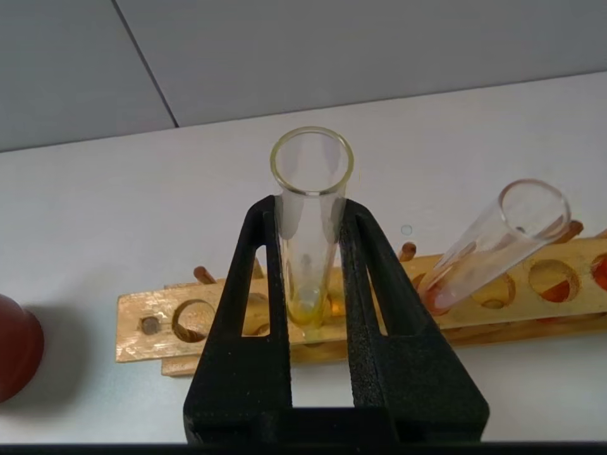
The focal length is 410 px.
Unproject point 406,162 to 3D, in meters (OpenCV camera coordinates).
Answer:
(0.086, -0.055, 0.348)

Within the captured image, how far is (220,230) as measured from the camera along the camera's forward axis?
0.329 meters

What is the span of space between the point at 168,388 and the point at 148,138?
22.6 cm

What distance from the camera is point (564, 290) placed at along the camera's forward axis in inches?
8.36

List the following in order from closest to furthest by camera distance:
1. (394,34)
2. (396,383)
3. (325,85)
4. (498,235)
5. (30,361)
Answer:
(396,383) → (498,235) → (30,361) → (394,34) → (325,85)

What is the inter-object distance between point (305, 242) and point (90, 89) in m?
0.291

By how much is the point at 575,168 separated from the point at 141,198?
1.172 feet

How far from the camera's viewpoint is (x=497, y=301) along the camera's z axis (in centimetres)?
21.3

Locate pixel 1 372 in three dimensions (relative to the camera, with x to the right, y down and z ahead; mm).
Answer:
(-195, 94, 248)

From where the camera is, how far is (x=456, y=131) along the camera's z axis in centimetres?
35.8

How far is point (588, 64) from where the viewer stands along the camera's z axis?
1.209 ft

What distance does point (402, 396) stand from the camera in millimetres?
72

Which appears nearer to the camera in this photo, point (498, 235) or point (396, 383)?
point (396, 383)

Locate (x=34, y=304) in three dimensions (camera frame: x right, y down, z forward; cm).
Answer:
(-21.4, 6.1, 30.8)

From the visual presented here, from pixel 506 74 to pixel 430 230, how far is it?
0.543 feet

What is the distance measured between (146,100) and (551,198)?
319 millimetres

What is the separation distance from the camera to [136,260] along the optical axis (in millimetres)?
322

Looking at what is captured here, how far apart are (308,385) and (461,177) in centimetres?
20.3

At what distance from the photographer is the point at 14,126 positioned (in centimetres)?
34.7

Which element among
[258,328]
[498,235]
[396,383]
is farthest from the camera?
[258,328]

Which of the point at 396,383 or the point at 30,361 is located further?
the point at 30,361

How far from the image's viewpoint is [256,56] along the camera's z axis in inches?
12.32
